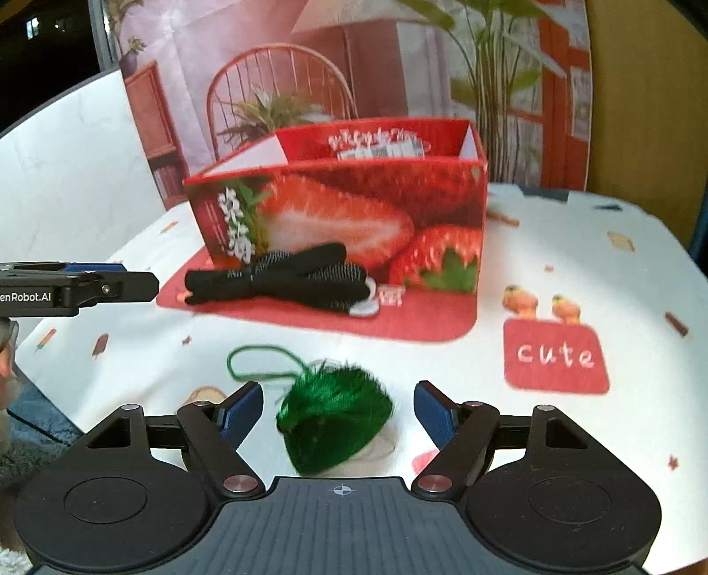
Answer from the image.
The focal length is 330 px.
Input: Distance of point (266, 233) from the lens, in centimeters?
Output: around 33.4 cm
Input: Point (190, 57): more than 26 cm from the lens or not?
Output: yes
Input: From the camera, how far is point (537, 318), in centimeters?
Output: around 26.0 cm
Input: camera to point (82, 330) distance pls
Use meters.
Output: around 0.366 m
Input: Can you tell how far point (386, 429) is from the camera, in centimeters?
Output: around 21.1 cm
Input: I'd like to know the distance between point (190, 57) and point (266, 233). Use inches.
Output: around 28.8 in
